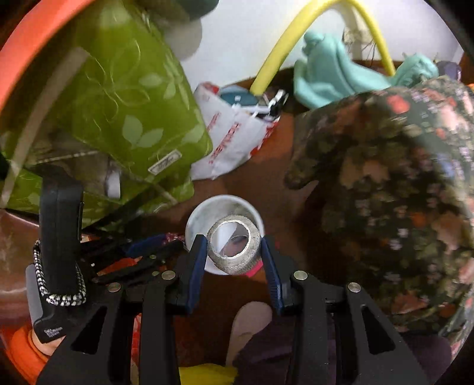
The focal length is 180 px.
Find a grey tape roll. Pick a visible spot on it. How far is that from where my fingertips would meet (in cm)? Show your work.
Where the fingertips would meet: pixel (232, 246), depth: about 12.9 cm
Grey tape roll: pixel (244, 261), depth: about 10.9 cm
Ahead = object depth - fingertip depth = 10.9 - 12.9 = -2.0 cm
Right of the fingertips: about 0.7 cm
Down from the fingertips: about 0.4 cm
Total distance = sqrt(ahead^2 + right^2 + down^2) = sqrt((-2.0)^2 + 0.7^2 + 0.4^2) = 2.2 cm
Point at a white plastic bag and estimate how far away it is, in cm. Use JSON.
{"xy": [237, 134], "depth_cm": 52.5}
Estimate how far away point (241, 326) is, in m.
0.40
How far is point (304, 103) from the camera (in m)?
0.57
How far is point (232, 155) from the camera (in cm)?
58.8
